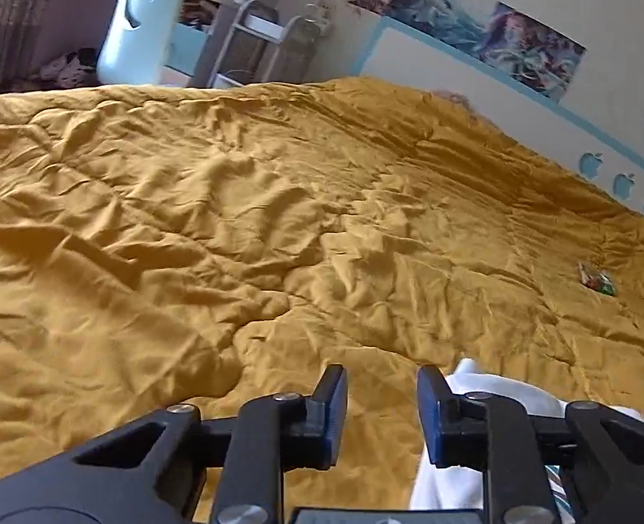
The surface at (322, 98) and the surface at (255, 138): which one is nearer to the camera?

the surface at (255, 138)

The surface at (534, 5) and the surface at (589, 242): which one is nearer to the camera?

the surface at (589, 242)

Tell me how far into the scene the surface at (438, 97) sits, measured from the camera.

about 1.64m

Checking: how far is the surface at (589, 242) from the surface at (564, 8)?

about 1.03m

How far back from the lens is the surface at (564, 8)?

about 1.65m

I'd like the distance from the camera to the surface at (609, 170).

about 1.74m

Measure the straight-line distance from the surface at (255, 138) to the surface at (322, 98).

about 0.61m

